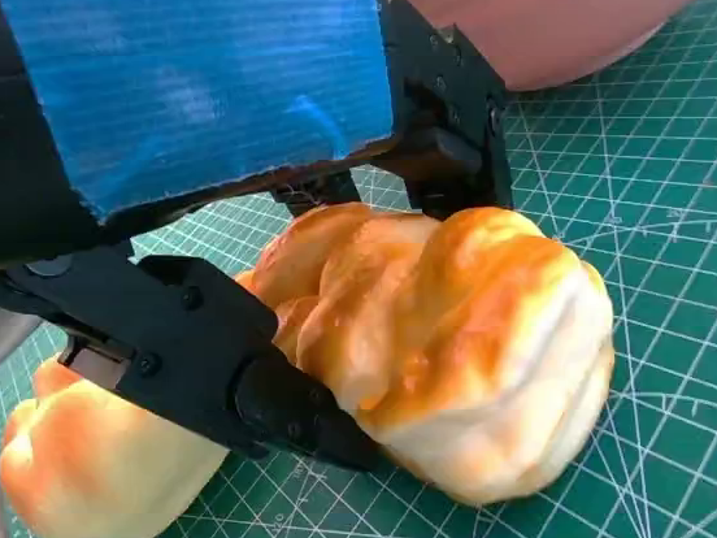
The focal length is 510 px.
Which one is more in the foreground, the spot at (121,503) or the spot at (659,29)? Answer in JSON. -> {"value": "spot at (121,503)"}
For this image, is the spot at (208,513) less than 200mm away from the camera? Answer in JSON. -> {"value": true}
How far apart, point to point, are the spot at (121,503) and the spot at (208,513)? Use mm. Answer in JSON. -> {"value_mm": 26}
camera to the spot at (21,335) distance pls
Use mm. Answer in JSON. -> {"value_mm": 311}
The spot at (568,235) — depth? Use mm. Answer in JSON. -> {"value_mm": 149}
Calculate the distance from the spot at (633,21) to the spot at (21,335). Use mm. Answer in JSON. -> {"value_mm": 349}
